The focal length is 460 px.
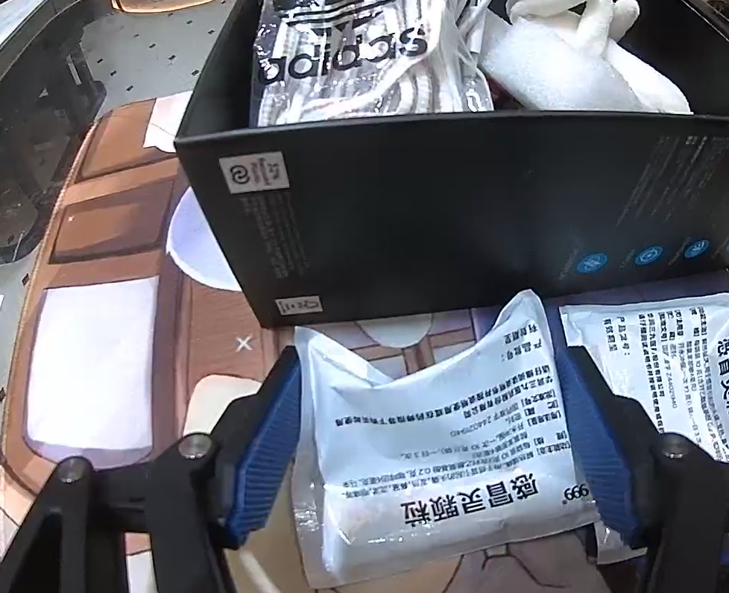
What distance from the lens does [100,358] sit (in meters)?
0.14

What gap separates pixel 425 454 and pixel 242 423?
47 mm

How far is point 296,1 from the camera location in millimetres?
110

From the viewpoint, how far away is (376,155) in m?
0.09

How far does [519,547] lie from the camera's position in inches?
4.05

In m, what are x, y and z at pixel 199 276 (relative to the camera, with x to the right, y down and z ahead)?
(-0.058, -0.006, 0.153)

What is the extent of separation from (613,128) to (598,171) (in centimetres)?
1.3

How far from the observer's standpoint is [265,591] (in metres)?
0.10

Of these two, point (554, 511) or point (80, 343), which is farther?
point (80, 343)

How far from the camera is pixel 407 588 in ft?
0.33

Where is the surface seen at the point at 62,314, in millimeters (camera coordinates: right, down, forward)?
(-116, 11, 148)

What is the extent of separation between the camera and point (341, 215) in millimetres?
99

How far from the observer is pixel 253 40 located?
0.12m

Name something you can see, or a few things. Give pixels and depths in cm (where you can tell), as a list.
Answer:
- black cardboard box (493,203): 9.9 cm
- white foam sheet (552,76): 11.4 cm
- white foil sachet (444,438): 11.1 cm
- printed mat (90,337): 14.3 cm
- white plush toy (578,9): 12.9 cm
- clear zip bag (358,16)

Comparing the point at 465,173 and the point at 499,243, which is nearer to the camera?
the point at 465,173

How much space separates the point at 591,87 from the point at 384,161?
7.8 centimetres

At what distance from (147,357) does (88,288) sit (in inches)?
1.73

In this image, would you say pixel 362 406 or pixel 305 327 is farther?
pixel 305 327
